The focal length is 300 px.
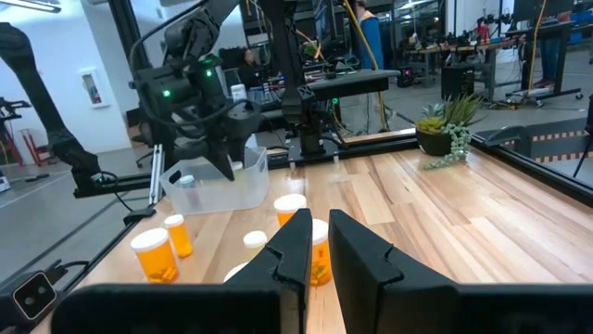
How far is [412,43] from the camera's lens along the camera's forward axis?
449.5 centimetres

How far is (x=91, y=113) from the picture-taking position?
4179 millimetres

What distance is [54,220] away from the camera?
269.5 centimetres

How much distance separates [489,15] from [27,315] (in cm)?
502.9

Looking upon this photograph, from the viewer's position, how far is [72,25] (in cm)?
386.7

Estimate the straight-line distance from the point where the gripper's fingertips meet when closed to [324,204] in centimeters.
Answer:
44.4

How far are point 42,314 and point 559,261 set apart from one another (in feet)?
2.034

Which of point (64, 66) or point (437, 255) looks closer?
point (437, 255)

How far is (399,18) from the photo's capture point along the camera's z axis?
14.333 ft

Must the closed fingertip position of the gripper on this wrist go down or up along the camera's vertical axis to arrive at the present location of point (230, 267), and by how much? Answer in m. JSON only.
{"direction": "down", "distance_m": 0.119}

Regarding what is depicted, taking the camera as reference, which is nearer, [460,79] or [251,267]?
[251,267]

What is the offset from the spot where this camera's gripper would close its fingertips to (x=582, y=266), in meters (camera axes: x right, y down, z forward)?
(0.300, 0.087, 0.212)

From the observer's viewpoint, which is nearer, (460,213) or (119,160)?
(460,213)

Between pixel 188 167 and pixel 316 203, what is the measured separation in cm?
31.3

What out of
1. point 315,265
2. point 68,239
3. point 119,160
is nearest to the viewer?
point 315,265

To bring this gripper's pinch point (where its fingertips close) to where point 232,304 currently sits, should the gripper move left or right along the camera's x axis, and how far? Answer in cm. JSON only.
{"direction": "left", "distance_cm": 1.8}

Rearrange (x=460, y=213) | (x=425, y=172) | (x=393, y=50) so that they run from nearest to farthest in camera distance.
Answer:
1. (x=460, y=213)
2. (x=425, y=172)
3. (x=393, y=50)

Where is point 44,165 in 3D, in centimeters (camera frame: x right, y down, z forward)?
(-337.7, -4.1, 400.7)

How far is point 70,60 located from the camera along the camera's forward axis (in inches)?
155.33

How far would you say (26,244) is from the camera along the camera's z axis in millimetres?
2319

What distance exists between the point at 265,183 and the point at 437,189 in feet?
1.090

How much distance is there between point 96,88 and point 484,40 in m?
5.249

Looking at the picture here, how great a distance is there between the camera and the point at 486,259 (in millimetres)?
354

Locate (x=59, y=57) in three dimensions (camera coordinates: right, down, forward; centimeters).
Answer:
(-310.4, -145.8, 391.5)

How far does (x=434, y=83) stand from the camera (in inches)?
187.17

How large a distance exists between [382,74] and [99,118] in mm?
4353

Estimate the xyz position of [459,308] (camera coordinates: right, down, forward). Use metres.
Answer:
(0.021, 0.018, 0.037)
